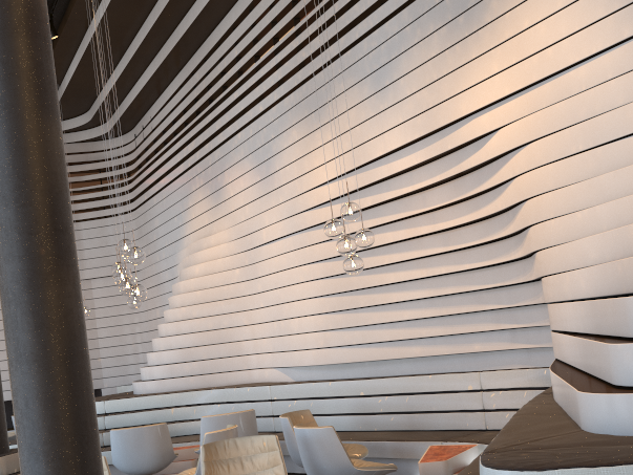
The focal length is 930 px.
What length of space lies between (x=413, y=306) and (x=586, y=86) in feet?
10.8

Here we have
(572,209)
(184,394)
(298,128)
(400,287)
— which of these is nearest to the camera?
(572,209)

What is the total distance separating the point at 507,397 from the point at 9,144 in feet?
17.3

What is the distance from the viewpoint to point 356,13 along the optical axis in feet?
27.3

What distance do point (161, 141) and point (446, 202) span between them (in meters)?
7.85

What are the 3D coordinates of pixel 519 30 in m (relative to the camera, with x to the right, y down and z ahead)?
(1.33, -1.36, 6.34)

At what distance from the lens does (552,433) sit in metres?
3.85

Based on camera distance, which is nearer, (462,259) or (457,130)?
(457,130)

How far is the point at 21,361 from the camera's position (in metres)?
4.07

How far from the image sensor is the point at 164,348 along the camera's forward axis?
1197cm

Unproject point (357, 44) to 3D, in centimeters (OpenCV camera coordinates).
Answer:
(35, -170, 836)

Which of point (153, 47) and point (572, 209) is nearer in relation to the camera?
point (572, 209)

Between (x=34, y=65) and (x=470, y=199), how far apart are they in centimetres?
412

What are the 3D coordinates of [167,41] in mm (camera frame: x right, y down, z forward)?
(-2012, -2632, 12571)

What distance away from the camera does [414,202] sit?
8108 millimetres

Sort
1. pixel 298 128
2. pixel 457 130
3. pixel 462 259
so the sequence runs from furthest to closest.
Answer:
1. pixel 298 128
2. pixel 462 259
3. pixel 457 130

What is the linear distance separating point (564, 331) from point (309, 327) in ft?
14.0

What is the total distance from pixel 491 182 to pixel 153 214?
8905mm

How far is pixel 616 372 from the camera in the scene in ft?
12.4

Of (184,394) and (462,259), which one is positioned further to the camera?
(184,394)

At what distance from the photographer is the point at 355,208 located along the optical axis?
7467 millimetres

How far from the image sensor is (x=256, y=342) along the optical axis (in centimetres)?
1111

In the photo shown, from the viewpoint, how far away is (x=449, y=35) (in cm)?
706
